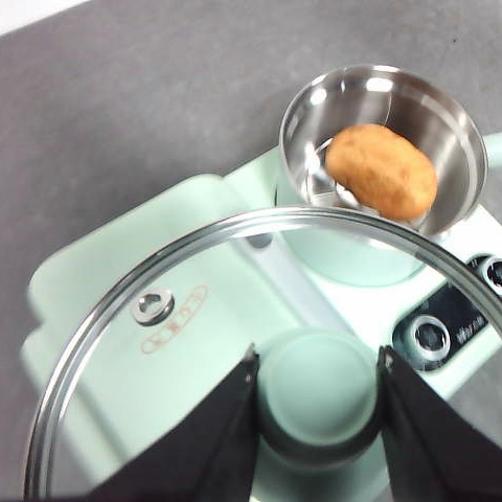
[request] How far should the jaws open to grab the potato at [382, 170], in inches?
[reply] 2.3 in.
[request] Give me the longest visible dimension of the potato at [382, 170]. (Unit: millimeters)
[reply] 93 mm.
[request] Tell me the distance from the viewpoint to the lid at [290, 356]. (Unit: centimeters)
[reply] 10.8 cm.
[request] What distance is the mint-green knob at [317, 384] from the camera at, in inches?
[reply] 4.1 in.
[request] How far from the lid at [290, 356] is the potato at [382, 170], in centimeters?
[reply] 26.2 cm.
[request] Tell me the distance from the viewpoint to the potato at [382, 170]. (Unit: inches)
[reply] 13.8 in.
